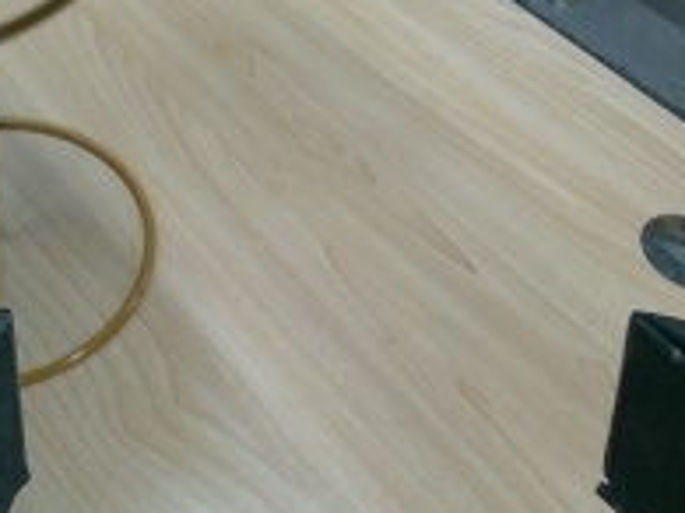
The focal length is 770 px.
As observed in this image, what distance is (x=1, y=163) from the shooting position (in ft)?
1.252

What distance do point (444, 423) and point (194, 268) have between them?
0.451 ft

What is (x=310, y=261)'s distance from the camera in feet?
1.255

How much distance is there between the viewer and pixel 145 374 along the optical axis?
0.330 meters

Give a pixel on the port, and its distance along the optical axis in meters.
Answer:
(683, 251), 0.434 meters

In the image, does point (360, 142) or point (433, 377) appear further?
point (360, 142)

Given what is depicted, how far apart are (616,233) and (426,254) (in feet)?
0.356

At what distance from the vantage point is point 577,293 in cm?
40.2

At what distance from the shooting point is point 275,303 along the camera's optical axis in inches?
14.35

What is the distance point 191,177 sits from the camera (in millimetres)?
400

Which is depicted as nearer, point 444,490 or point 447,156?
point 444,490

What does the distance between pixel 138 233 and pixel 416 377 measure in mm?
152

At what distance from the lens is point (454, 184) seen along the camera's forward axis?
430mm

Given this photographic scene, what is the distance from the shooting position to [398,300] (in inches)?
14.93

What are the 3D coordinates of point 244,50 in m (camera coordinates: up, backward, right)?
(0.123, -0.462, -0.060)

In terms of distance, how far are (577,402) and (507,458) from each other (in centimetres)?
4.8

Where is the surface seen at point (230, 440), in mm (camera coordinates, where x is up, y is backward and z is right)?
(-79, -321, -49)

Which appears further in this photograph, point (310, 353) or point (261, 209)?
point (261, 209)
